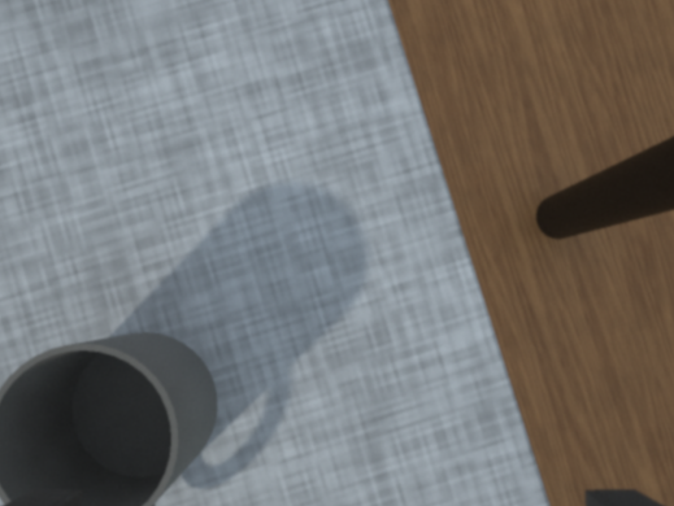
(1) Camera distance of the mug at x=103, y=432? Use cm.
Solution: 36.3 centimetres
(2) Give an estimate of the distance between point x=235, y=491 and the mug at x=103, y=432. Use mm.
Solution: 85 millimetres
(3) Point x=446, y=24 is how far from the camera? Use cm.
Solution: 125.0 centimetres
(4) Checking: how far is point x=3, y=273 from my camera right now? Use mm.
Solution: 374 millimetres
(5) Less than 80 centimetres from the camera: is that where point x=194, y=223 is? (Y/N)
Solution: Y
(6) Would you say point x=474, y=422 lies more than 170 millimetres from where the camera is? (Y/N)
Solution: Y
